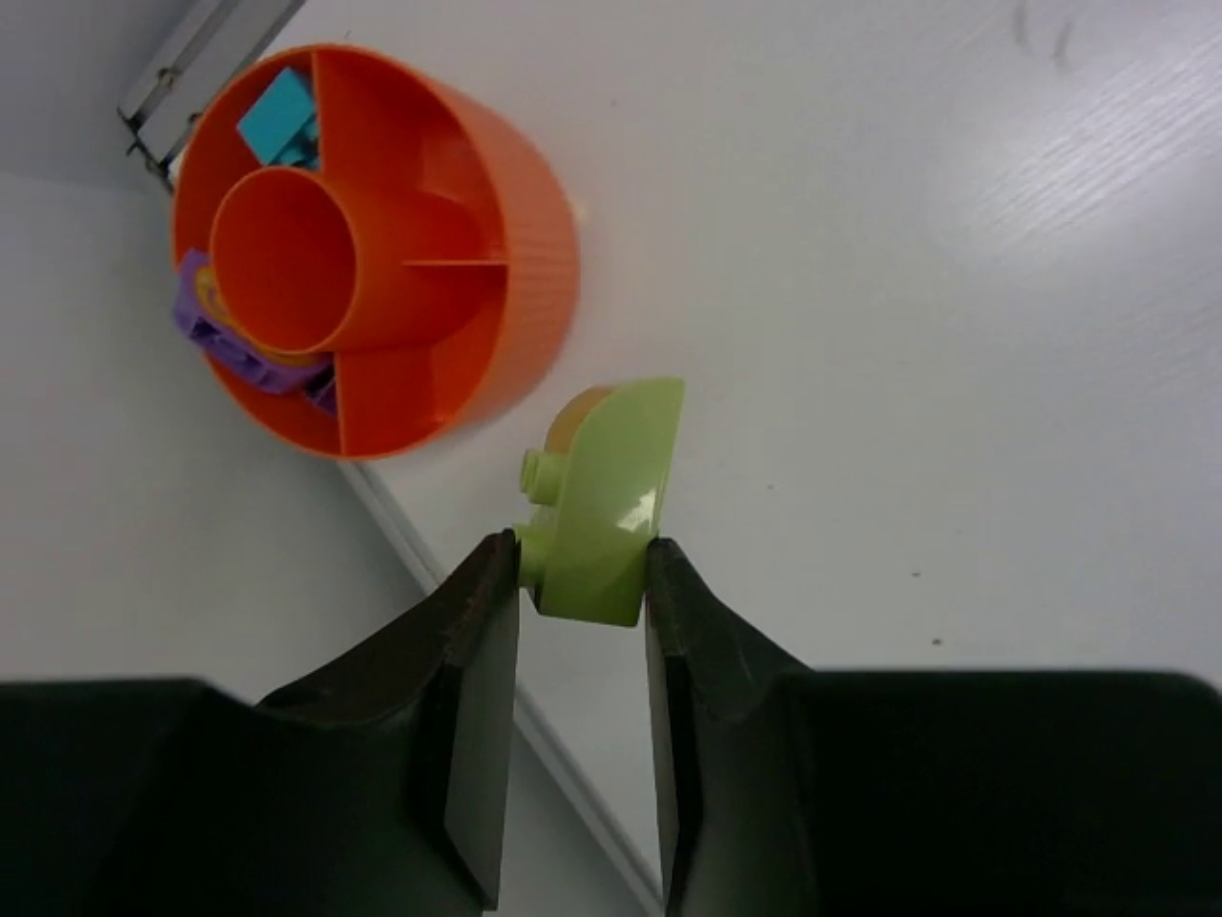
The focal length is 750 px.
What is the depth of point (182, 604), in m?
0.37
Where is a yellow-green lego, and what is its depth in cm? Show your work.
Position in the image: (608, 497)
Opposite edges: (568, 618), (611, 385)
Apparent span = sqrt((611 - 568)**2 + (618 - 385)**2) = 237 px
Physical span ~ 4.3 cm
Distance = focal length * physical span / apparent span = 750 * 4.3 / 237 = 13.6 cm
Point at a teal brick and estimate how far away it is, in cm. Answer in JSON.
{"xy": [281, 119], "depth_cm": 27.0}
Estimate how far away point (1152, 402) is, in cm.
28.8
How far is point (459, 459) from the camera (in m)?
0.38
